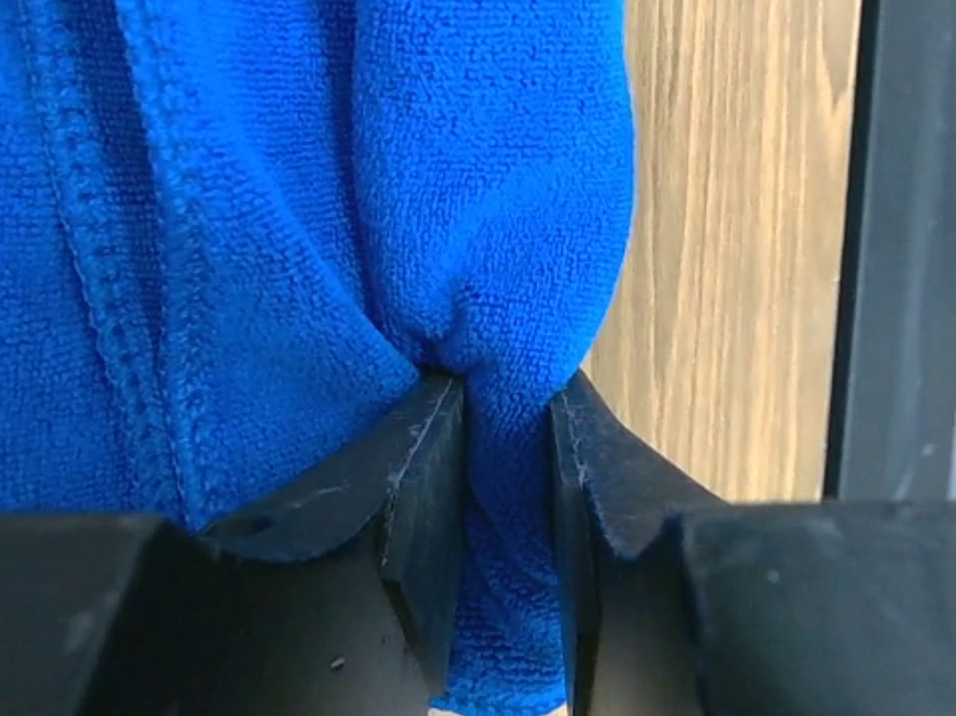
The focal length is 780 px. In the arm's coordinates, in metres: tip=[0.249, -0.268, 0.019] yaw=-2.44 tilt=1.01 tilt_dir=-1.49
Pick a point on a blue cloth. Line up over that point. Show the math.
Blue cloth: pixel (260, 116)
Going straight down, the gripper lands at: (455, 360)
Offset right in the image ≈ -0.046 m
Offset up in the image ≈ 0.046 m
Image right, in the arm's axes = (cos(yaw), sin(yaw)) = (cos(-2.44), sin(-2.44)) = (-0.764, -0.645)
Image up, in the arm's axes = (-sin(yaw), cos(yaw)) = (0.645, -0.764)
Move = offset right × image right + offset up × image up = -0.046 × (-0.764, -0.645) + 0.046 × (0.645, -0.764) = (0.065, -0.005) m
New position = tip + move = (0.249, -0.268) + (0.065, -0.005) = (0.314, -0.273) m
Length of the move = √(0.065² + (-0.005)²) = 0.065 m
Lined up already (within 0.02 m)? 0.065 ≥ 0.02, so no
